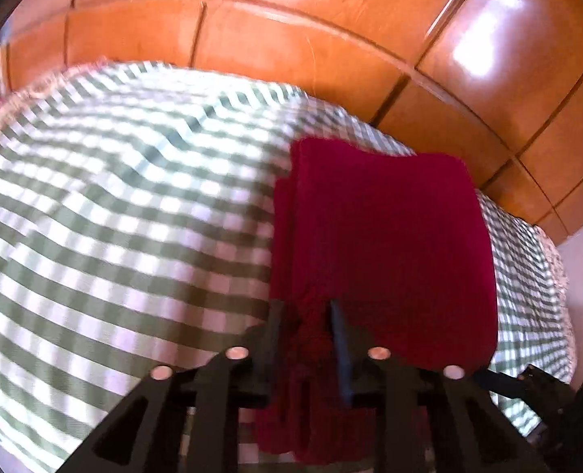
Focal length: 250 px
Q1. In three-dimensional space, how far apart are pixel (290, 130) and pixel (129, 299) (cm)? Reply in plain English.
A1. Close to 26.1 centimetres.

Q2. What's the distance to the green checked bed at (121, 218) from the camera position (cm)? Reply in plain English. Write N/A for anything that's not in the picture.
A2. Maybe 16.9 centimetres.

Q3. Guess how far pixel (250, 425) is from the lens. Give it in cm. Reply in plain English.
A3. About 11.8 centimetres from the camera.

